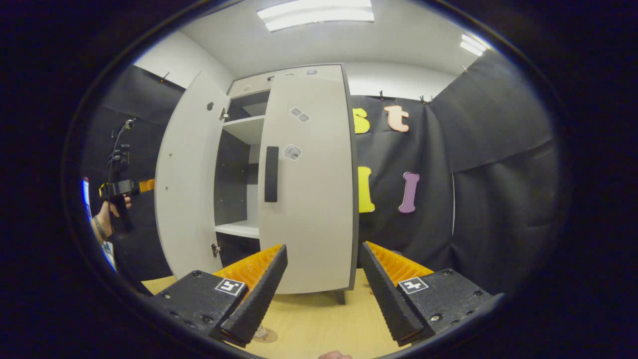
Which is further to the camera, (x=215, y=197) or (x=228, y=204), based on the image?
(x=228, y=204)

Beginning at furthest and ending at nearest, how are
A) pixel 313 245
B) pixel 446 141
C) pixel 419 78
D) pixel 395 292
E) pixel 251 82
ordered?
pixel 419 78 > pixel 446 141 > pixel 251 82 > pixel 313 245 > pixel 395 292

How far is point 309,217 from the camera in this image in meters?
0.414

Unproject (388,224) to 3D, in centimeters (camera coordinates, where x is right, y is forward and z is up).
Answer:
(44.8, 93.6, -30.3)

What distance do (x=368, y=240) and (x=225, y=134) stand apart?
1048 millimetres

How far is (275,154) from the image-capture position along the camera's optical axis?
39.8cm

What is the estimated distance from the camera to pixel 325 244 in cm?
41.6

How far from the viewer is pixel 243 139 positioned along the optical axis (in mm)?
666

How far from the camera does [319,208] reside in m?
0.421

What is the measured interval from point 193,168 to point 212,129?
0.179 meters

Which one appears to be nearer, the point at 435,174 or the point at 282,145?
the point at 282,145

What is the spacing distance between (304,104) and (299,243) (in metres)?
0.458

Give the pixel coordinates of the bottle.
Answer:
[259,333]

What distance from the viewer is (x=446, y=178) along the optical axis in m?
0.806

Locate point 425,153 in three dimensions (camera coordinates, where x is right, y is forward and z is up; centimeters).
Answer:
(71.1, 88.3, 22.9)

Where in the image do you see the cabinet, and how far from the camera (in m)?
(244,134), 0.605 m

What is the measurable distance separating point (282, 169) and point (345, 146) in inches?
7.59

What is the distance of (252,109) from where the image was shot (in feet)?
2.098

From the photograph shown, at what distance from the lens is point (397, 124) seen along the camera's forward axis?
934 millimetres
